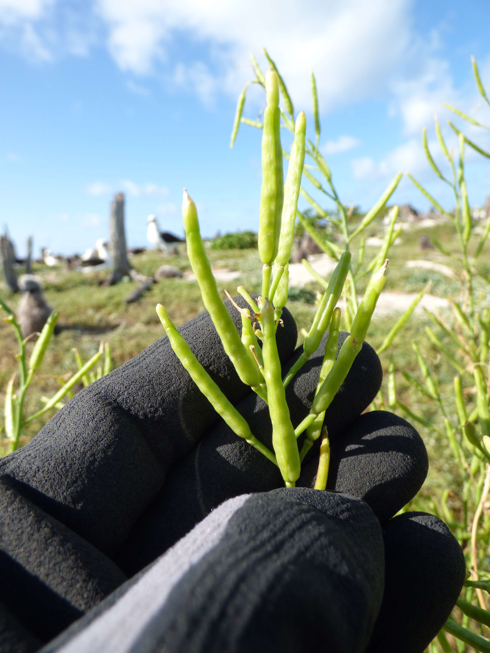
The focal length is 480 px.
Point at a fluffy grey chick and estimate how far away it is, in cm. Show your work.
Pixel: (32, 306)
Edges: (29, 274), (35, 332)
Size in the image = √((35 − 29)² + (332 − 274)²) = 58 px
Actual size ≈ 45.5 cm
Distance from the camera = focal length × actual size ÷ size in the image = 480 × 45.5 ÷ 58 = 376.6 cm
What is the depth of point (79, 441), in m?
0.816
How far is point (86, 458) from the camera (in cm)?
81.1
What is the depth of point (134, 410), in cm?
85.3
